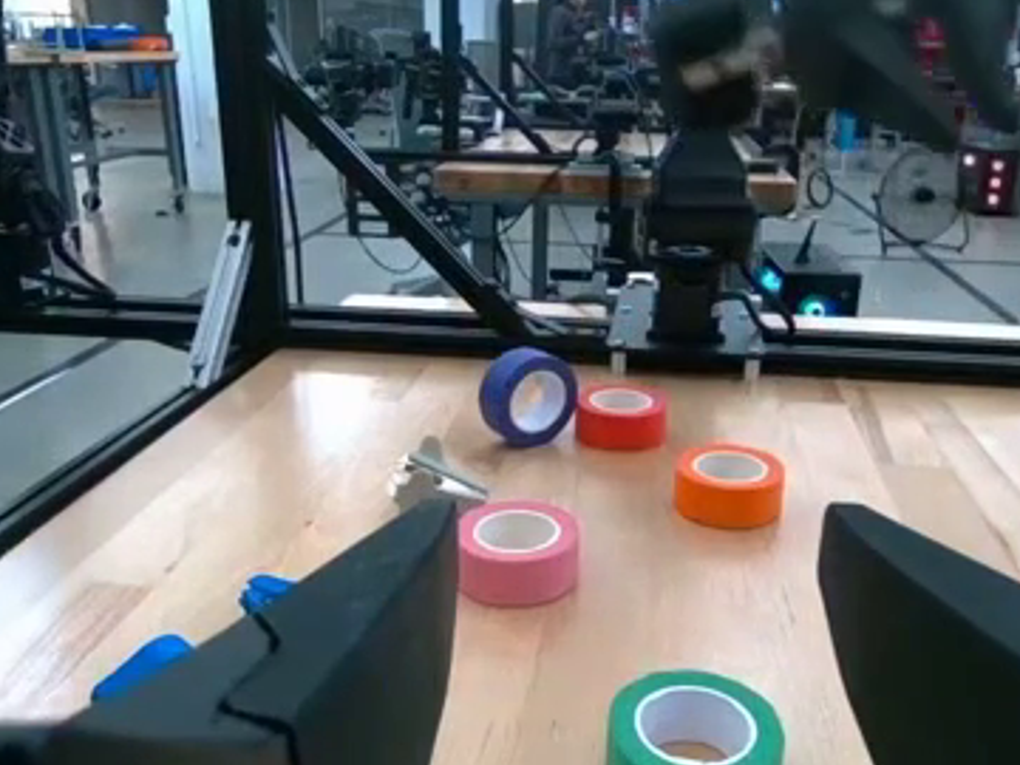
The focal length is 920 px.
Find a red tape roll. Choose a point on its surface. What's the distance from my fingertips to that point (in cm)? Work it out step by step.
Where the fingertips would meet: pixel (657, 550), depth ≈ 10.9 cm
Red tape roll: pixel (621, 415), depth ≈ 59.5 cm
Ahead = object depth - fingertip depth = 59.5 - 10.9 = 48.6 cm
Right of the fingertips ≈ 2.4 cm
Down from the fingertips ≈ -0.4 cm
Total distance = sqrt(ahead^2 + right^2 + down^2) = sqrt(48.6^2 + 2.4^2 + (-0.4)^2) = 48.7 cm
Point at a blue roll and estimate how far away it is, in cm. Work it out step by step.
Pixel: (528, 429)
Opposite edges: (495, 429), (563, 361)
Size in the image = sqrt((563 - 495)^2 + (429 - 361)^2) = 96 px
Physical size ≈ 6.2 cm
Depth = focal length * physical size / size in the image = 920 * 6.2 / 96 = 59.4 cm
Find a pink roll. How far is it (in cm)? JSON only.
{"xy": [517, 534], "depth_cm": 45.9}
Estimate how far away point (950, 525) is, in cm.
51.7
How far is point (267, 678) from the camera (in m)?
0.065
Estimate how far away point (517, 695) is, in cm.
37.2
